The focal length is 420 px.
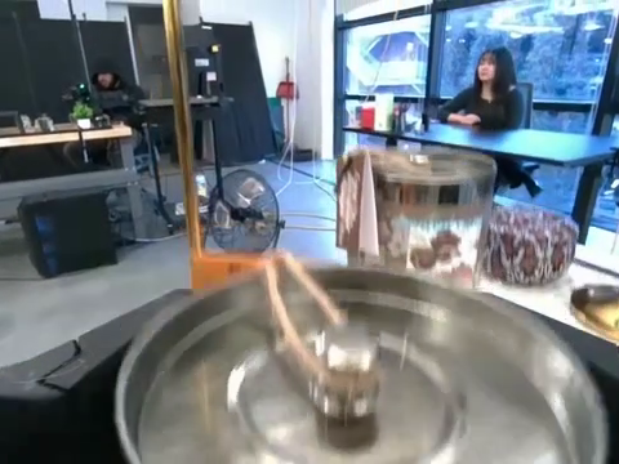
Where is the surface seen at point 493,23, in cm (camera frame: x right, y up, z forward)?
(152.4, 173.3, 353.7)

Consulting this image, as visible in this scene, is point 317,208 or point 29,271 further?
point 317,208

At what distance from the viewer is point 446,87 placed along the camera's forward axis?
3935mm

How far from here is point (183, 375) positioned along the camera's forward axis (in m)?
0.09

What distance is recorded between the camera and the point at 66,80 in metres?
3.31

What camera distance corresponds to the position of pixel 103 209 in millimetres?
2624

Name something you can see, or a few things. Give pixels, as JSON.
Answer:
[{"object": "tin", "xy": [344, 374]}]

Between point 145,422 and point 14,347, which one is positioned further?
point 14,347

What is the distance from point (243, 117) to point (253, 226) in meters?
2.61

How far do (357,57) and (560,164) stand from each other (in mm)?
3515

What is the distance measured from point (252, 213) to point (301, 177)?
6.503 ft

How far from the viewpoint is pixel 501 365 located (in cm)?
9.2

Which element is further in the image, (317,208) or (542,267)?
(317,208)

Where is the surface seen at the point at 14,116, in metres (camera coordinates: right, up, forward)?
(-1.917, 0.751, 2.608)

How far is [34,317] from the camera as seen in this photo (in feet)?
6.76

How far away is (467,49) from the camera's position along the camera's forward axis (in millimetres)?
3731

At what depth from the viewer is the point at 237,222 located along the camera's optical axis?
2.64 meters

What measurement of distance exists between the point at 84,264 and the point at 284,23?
3857mm
